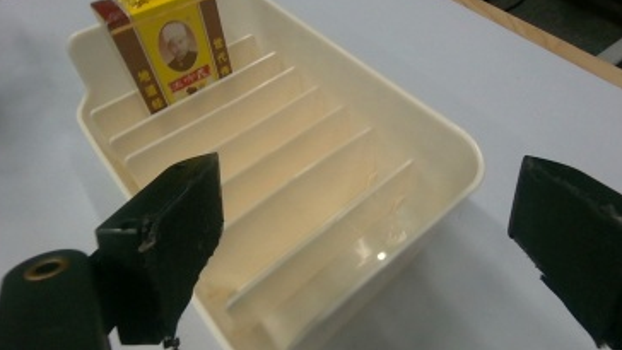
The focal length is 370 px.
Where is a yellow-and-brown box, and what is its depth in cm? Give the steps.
Location: (163, 21)
Edges: (124, 57), (216, 9)
Apparent span = sqrt((216 - 124)**2 + (57 - 9)**2) = 104 px
True span ~ 5.7 cm
Depth = focal length * true span / apparent span = 370 * 5.7 / 104 = 20.3 cm
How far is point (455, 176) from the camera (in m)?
0.190
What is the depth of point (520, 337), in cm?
21.1
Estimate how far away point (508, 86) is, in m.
0.336
